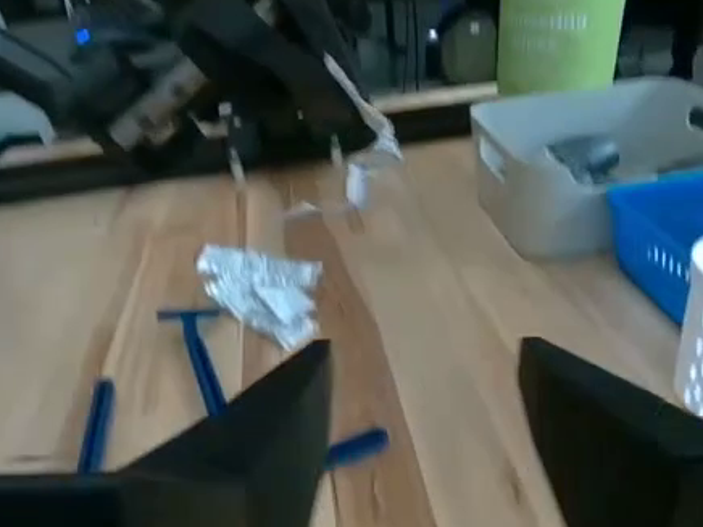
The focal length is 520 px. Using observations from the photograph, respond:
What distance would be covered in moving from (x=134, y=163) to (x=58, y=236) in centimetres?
30.8

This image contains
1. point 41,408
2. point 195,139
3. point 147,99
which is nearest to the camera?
point 147,99

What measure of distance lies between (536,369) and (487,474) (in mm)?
175

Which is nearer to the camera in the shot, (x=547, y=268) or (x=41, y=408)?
(x=41, y=408)

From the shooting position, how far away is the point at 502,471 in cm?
24.4

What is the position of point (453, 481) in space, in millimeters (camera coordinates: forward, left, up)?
(243, -49, -103)

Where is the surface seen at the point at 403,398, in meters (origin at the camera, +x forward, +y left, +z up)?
(0.289, -0.030, -0.075)

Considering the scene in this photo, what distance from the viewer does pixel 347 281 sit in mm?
389

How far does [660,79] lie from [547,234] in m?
0.209

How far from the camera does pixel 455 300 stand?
0.356m

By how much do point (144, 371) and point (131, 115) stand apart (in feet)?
0.556

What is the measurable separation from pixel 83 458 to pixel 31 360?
11.8 centimetres

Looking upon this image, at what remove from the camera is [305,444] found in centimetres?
8.1

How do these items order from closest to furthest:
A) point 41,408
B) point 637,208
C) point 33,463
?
point 33,463 → point 41,408 → point 637,208

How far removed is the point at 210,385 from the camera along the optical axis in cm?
30.4

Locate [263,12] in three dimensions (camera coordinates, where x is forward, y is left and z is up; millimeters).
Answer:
(214, 35, 102)

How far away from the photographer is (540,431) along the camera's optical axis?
9.2cm

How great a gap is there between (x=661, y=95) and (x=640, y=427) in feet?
1.584

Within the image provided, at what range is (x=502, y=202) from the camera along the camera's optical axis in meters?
0.403

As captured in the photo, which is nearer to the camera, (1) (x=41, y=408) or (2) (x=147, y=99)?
(2) (x=147, y=99)

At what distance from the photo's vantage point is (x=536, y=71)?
0.460m

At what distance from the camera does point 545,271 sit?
1.217 feet
